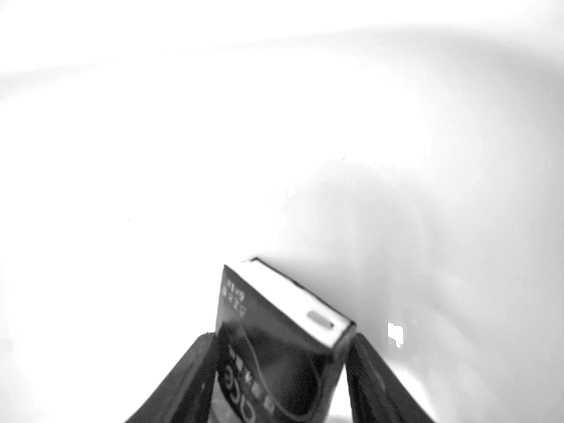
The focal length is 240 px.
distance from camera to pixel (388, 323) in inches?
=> Approximately 3.8 in
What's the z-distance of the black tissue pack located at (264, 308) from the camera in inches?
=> Approximately 3.1 in
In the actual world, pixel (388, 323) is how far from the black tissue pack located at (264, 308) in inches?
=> Approximately 2.2 in
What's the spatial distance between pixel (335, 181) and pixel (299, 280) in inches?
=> Approximately 1.6 in
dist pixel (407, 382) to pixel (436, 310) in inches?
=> Approximately 1.3 in
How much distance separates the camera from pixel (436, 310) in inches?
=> Approximately 3.7 in
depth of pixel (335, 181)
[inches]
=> Approximately 3.6 in
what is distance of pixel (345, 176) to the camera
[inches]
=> Approximately 3.6 in
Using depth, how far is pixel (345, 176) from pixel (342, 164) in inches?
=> Approximately 0.2 in
